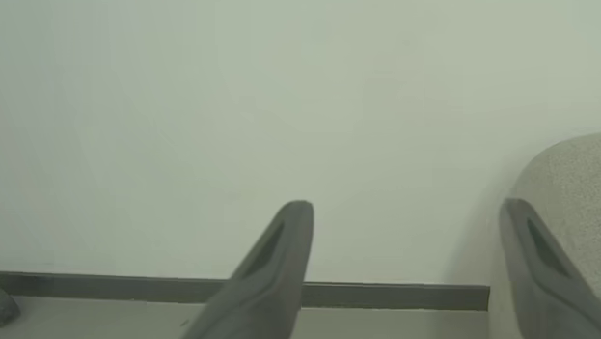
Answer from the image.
the point at (x=450, y=74) depth estimate:
19 inches
the point at (x=180, y=64) depth (from camera):
23 inches
line length the point at (x=401, y=58) to the point at (x=122, y=172):
16 inches
farther of the point at (x=279, y=190) and the point at (x=498, y=29):
The point at (x=279, y=190)
distance from camera to the point at (x=122, y=172):
28 inches
